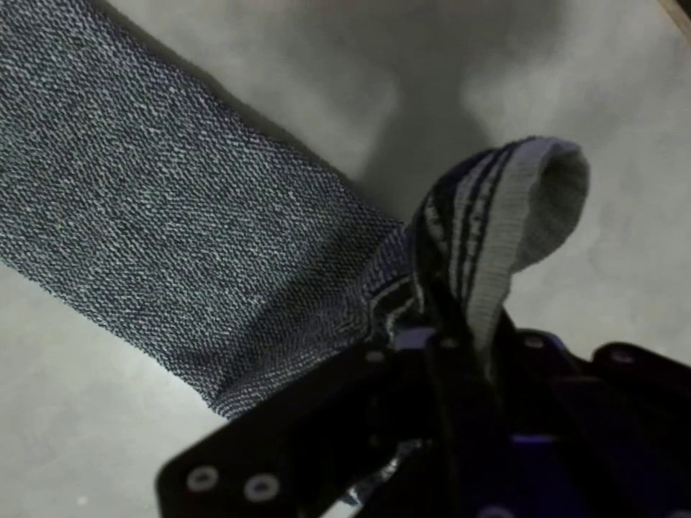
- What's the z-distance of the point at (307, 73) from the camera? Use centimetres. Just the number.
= 31.4
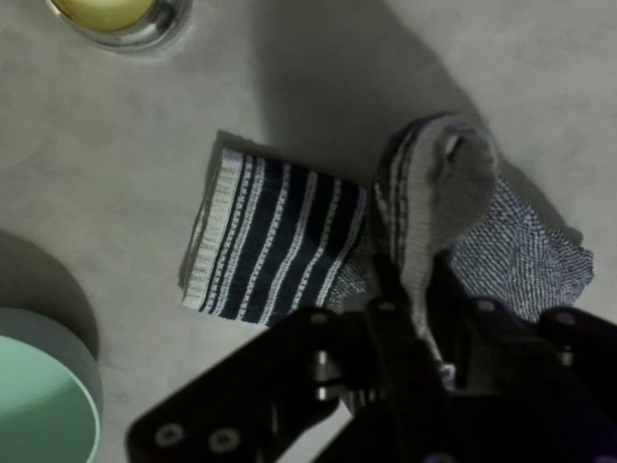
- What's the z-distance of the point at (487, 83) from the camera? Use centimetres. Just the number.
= 34.4
